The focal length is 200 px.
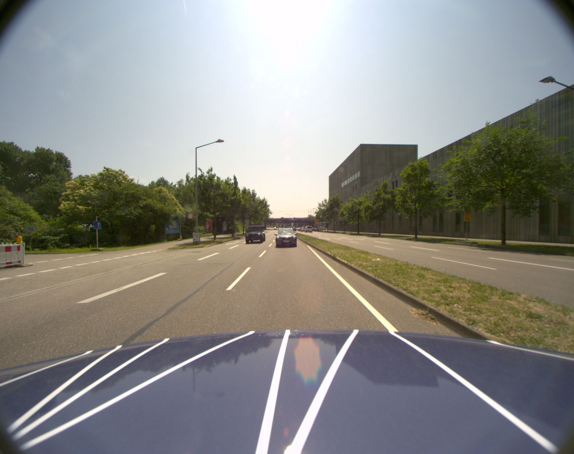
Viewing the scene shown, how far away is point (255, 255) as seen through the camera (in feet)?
41.5

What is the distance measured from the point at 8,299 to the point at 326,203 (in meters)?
75.3

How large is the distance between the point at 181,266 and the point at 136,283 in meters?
2.87

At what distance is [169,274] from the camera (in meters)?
7.87

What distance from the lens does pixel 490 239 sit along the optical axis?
23583mm

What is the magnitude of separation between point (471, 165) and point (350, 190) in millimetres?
54065

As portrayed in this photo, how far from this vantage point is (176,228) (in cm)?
3144

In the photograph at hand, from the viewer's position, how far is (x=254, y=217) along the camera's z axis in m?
58.3

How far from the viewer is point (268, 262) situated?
9.95 meters

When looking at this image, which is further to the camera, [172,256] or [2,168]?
[2,168]

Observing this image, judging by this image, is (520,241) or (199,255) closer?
(199,255)

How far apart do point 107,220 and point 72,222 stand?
4935 millimetres

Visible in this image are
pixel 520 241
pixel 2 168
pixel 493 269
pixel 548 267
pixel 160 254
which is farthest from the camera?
pixel 2 168

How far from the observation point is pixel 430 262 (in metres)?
8.89

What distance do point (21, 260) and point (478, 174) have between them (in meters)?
29.1

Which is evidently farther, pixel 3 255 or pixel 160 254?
pixel 160 254

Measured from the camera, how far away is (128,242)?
2342cm

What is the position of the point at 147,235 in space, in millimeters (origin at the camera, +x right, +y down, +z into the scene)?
(-17633, 854, 25314)

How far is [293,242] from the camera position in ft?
55.9

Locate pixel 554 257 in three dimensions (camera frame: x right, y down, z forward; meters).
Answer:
(15.42, 1.60, 11.68)

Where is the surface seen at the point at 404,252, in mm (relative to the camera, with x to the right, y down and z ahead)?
(7519, 1487, 13048)

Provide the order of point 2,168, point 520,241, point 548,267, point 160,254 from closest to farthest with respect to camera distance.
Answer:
1. point 548,267
2. point 160,254
3. point 520,241
4. point 2,168

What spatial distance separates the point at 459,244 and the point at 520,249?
447cm
